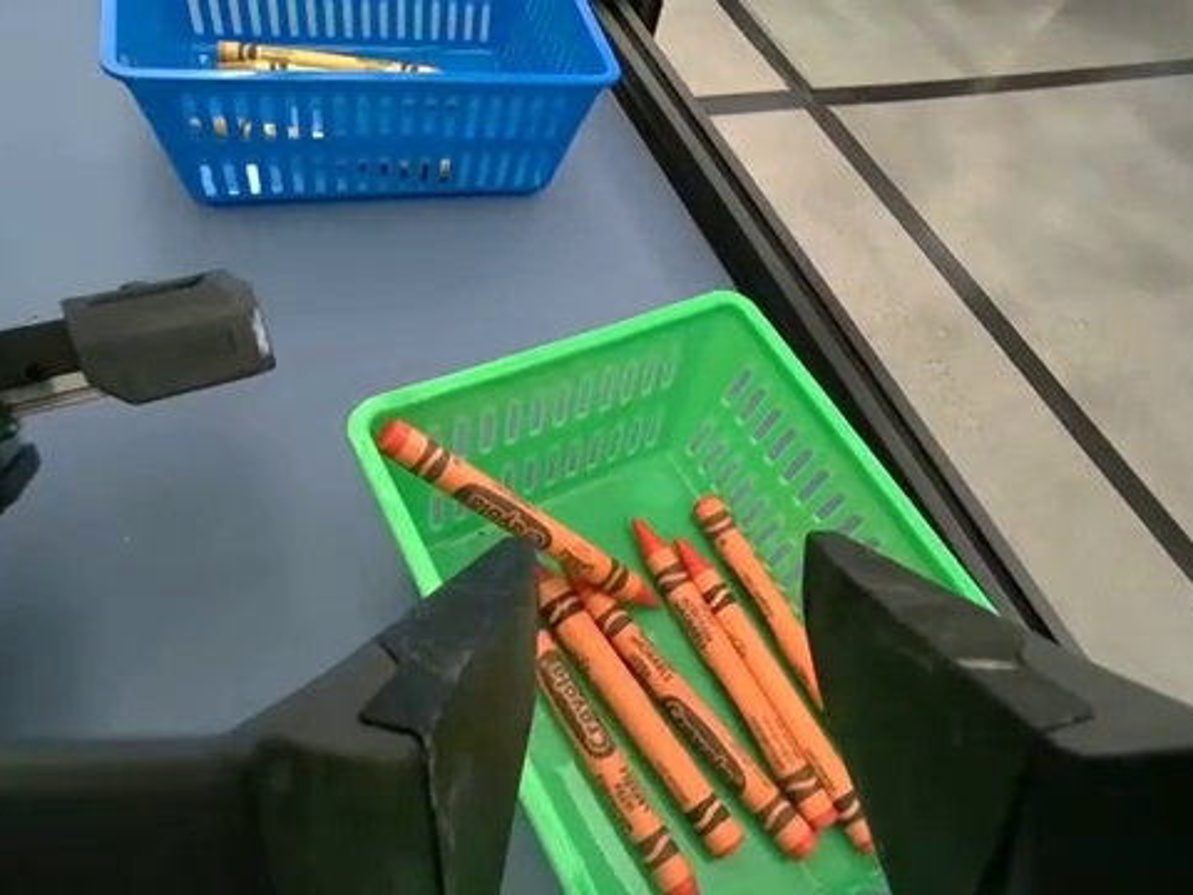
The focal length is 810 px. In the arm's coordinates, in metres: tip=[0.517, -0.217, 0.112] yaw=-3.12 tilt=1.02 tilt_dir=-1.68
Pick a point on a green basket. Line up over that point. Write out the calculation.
Green basket: pixel (620, 448)
Where the gripper would land: (542, 788)
Gap right in the image ≈ 0.016 m
Gap up in the image ≈ 0.091 m
Image right, in the arm's axes = (cos(yaw), sin(yaw)) = (cos(-3.12), sin(-3.12)) = (-1.000, -0.022)
Image up, in the arm's axes = (-sin(yaw), cos(yaw)) = (0.022, -1.000)
Move = gap right × image right + gap up × image up = 0.016 × (-1.000, -0.022) + 0.091 × (0.022, -1.000) = (-0.014, -0.091) m
New position = tip + move = (0.517, -0.217) + (-0.014, -0.091) = (0.503, -0.308) m
Length of the move = √((-0.014)² + (-0.091)²) = 0.092 m
Lined up to begin with (within 0.02 m)? 0.092 ≥ 0.02, so no
